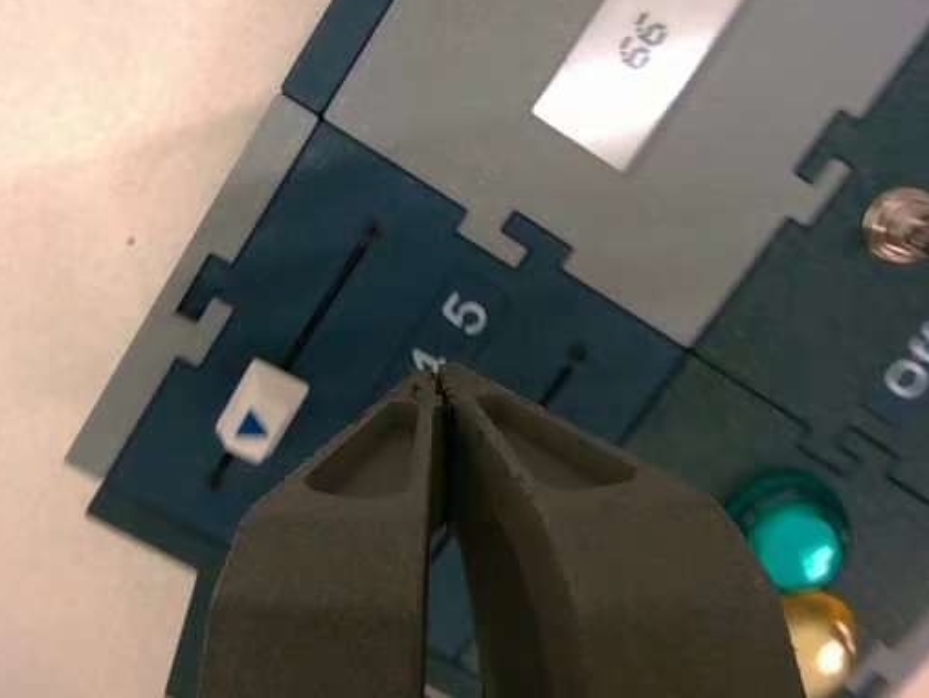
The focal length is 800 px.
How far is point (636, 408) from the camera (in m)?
0.187
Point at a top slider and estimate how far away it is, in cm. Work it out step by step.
Pixel: (259, 414)
Opposite edges: (234, 456), (283, 369)
Span in pixels = sqrt((283 - 234)^2 + (456 - 369)^2) = 100 px
Physical span ≈ 2.2 cm
Depth = focal length * physical span / span in pixels = 800 * 2.2 / 100 = 17.6 cm
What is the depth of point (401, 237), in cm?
17.4
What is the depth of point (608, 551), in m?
0.074
